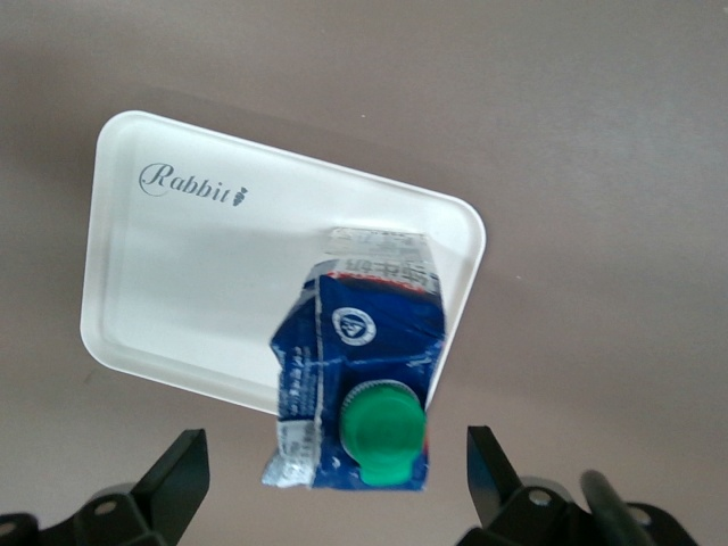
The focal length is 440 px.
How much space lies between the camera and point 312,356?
155 mm

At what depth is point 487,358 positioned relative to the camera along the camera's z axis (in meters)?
0.37

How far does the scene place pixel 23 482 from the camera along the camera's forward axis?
17.14 inches

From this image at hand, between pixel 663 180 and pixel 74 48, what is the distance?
1.480ft

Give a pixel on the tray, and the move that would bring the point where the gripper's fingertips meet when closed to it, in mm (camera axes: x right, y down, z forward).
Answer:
[182,295], offset (-144, -43, 205)

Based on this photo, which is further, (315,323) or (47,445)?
(47,445)

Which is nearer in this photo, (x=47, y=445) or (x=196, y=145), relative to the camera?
(x=196, y=145)

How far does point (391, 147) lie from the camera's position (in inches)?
13.03

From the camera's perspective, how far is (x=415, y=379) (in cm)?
16.7

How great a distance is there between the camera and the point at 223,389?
1.271 ft

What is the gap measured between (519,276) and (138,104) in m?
0.33

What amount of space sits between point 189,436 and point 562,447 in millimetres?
353

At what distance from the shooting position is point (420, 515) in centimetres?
41.7

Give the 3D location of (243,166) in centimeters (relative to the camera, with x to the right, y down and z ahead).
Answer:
(-9.4, -8.3, 33.7)

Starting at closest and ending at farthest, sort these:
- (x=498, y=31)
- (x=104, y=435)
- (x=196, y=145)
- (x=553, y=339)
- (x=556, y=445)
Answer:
(x=498, y=31) < (x=196, y=145) < (x=553, y=339) < (x=556, y=445) < (x=104, y=435)

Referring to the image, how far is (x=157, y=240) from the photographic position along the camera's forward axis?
35.7 centimetres

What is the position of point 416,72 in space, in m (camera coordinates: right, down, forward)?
(0.036, -0.146, 0.316)

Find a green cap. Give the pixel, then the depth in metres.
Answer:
[385, 429], 0.157 metres

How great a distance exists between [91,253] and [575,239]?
1.282 ft
